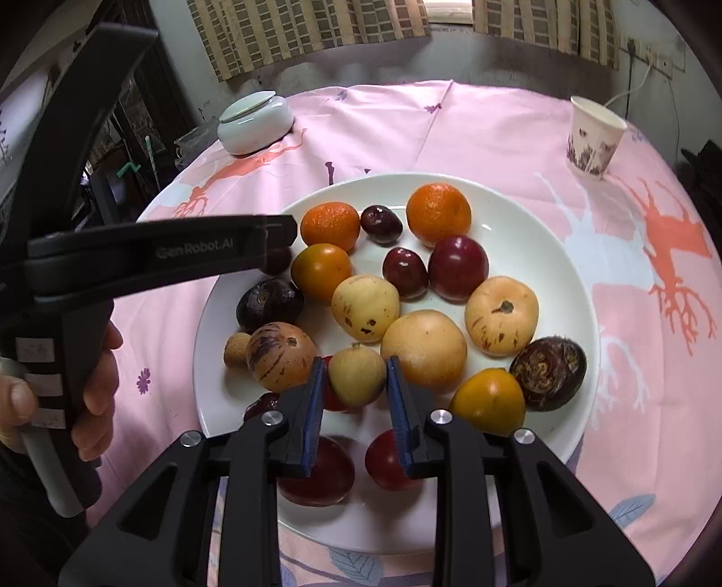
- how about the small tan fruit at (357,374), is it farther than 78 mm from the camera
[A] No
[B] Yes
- B
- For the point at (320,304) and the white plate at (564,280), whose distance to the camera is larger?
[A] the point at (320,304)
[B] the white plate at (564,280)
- A
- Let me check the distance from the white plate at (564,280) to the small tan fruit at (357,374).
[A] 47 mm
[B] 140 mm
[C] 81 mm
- B
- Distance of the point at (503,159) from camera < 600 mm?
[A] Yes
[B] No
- A
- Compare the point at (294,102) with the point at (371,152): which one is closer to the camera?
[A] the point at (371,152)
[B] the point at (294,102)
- A
